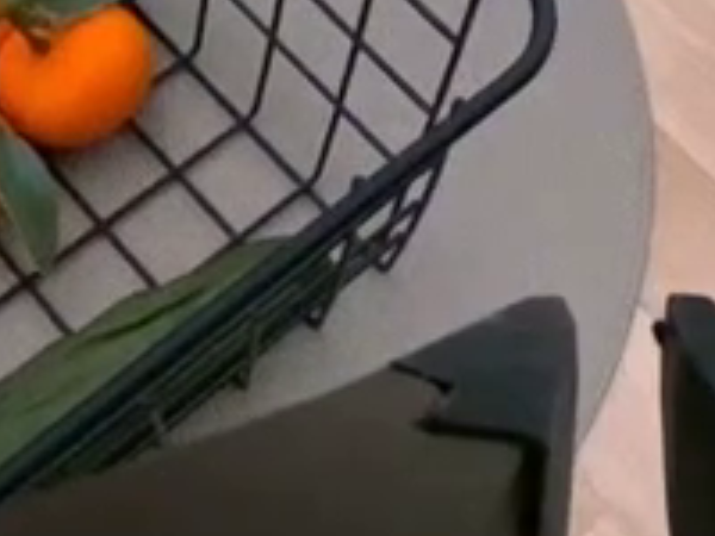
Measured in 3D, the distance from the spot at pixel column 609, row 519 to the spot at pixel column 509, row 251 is 83 millimeters.
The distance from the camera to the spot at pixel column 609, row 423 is 331 millimeters.
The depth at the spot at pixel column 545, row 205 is 355 millimeters.
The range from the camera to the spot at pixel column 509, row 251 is 349 millimeters.
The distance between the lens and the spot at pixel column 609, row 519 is 319 millimeters.
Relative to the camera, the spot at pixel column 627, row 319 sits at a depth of 343 millimeters.
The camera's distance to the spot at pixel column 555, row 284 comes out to 346 millimeters.
